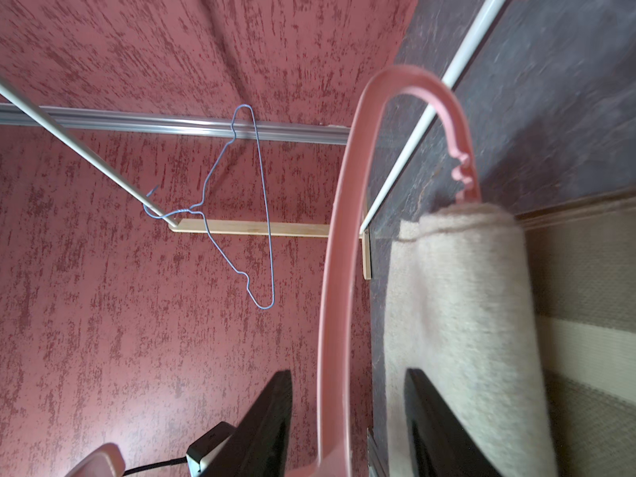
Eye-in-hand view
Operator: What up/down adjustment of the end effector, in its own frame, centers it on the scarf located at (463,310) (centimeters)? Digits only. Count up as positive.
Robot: -2.4
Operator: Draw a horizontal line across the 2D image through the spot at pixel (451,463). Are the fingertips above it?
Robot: yes
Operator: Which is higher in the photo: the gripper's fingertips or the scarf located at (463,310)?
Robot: the scarf located at (463,310)
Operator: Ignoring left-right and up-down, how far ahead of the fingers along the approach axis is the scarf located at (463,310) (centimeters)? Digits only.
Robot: 6.5
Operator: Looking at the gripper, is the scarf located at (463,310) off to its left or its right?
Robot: right
